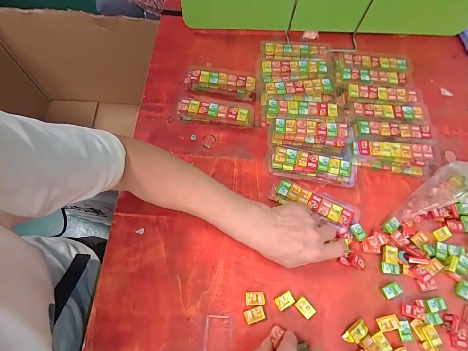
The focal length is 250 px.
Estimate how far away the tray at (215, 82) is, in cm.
46.6
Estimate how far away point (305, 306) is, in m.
0.34
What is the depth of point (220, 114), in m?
0.43
